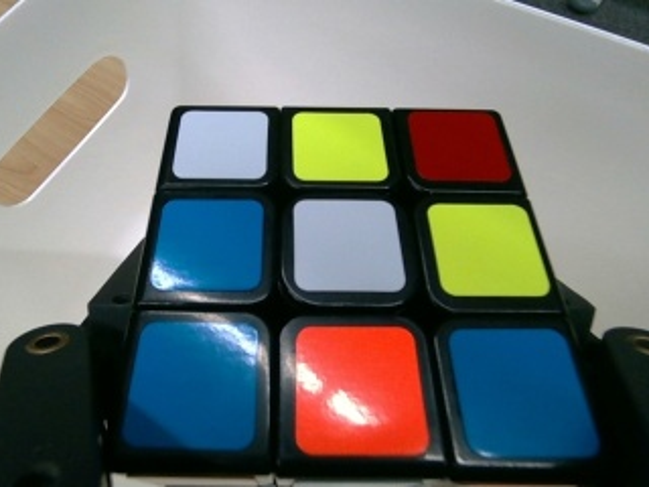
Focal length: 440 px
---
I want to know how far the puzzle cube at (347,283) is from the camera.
Roughly 5.5 centimetres
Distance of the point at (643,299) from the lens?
Roughly 18.8 centimetres
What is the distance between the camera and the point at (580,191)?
Roughly 18.2 centimetres
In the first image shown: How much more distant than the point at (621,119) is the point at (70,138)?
Roughly 15.1 centimetres
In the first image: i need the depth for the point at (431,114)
Roughly 7.1 centimetres
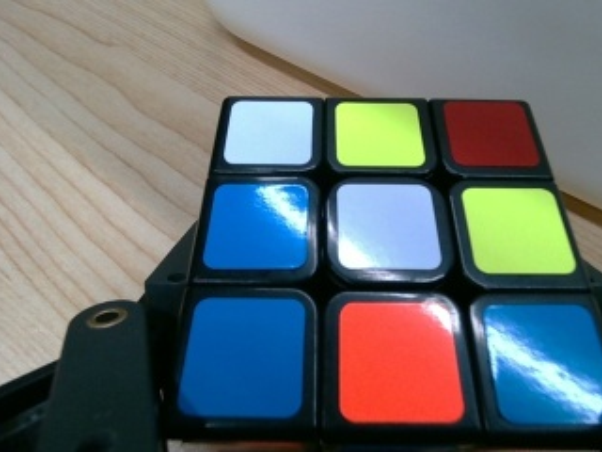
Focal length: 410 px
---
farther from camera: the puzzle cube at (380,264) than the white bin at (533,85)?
No
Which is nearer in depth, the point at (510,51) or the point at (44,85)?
The point at (510,51)
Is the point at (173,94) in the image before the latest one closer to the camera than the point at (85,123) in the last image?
No
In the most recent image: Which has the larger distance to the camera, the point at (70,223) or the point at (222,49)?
The point at (222,49)
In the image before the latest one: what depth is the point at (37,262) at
Roughly 19.6 centimetres
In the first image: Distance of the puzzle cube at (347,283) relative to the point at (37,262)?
Roughly 19.8 centimetres
